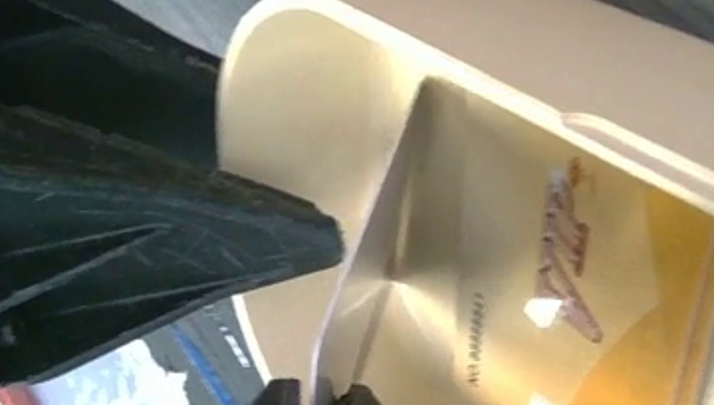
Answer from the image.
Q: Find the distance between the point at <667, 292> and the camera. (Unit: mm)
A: Roughly 140 millimetres.
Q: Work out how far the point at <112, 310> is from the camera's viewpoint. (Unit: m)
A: Roughly 0.179 metres.
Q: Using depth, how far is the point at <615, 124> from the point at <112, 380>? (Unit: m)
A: Roughly 0.430 metres.
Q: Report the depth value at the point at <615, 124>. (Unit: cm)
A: Roughly 9.8 centimetres.
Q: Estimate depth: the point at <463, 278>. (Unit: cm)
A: Roughly 18.1 centimetres.
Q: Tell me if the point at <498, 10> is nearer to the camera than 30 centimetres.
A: Yes.
